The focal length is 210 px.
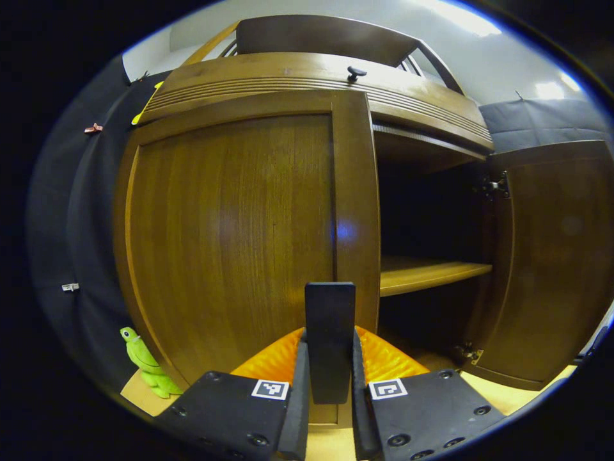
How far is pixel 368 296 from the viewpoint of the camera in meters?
0.142

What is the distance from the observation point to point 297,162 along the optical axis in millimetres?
152

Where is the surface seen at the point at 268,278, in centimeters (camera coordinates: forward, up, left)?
(15.5, -4.2, 3.0)

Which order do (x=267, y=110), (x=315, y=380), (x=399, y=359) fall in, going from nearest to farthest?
(x=399, y=359)
(x=315, y=380)
(x=267, y=110)

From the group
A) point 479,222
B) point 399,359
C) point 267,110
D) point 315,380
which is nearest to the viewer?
point 399,359

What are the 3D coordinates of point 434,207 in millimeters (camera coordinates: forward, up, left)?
(404, 62, -292)

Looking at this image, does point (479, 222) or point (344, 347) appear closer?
point (344, 347)

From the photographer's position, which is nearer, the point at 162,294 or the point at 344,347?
the point at 344,347

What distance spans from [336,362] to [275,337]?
0.068 metres

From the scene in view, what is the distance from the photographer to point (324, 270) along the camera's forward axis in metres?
0.153

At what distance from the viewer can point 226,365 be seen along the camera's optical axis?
0.503 ft

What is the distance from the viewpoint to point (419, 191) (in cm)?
45.4

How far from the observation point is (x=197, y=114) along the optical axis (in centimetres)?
14.9

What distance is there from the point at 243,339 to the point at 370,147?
0.697 feet

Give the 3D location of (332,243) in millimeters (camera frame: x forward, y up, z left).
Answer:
(152, -11, -19)

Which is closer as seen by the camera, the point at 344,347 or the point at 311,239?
the point at 344,347

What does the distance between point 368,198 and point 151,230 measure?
19.5cm

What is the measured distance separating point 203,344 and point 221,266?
0.100m

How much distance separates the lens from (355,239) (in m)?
0.144

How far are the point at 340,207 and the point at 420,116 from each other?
211 mm

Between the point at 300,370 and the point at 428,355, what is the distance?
0.481 m

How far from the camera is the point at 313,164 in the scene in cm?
15.1

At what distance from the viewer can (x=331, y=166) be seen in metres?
0.149
